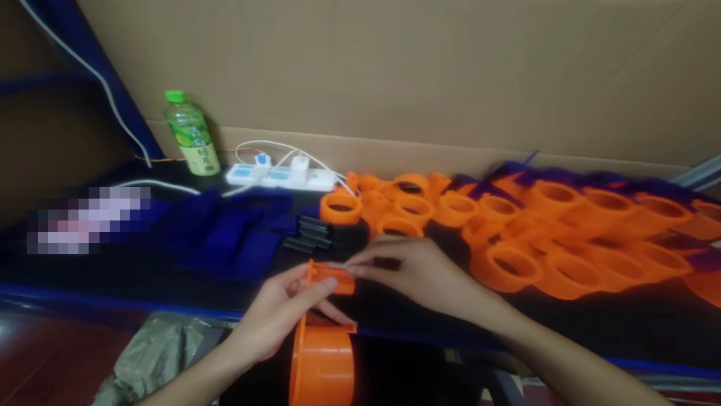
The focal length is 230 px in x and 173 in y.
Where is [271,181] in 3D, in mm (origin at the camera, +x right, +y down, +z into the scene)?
(-184, -59, 457)

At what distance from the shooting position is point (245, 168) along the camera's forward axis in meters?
0.462

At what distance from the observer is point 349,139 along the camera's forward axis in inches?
21.33

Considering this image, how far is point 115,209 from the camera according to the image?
1.161 feet

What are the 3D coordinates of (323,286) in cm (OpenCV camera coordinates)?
(-3.8, 10.9, 22.9)

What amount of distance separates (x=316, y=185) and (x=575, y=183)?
496 mm

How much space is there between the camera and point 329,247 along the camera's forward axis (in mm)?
371

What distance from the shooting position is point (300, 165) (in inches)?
17.14

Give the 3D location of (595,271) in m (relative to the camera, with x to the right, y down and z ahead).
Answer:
(0.330, 0.128, 0.389)

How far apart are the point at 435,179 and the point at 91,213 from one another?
25.26 inches

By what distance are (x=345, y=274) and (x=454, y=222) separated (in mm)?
304

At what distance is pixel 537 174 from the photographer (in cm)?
52.0

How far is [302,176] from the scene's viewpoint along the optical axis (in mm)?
447

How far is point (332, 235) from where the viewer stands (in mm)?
384

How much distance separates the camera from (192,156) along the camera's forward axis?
0.413 metres

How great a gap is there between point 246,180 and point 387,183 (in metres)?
0.282
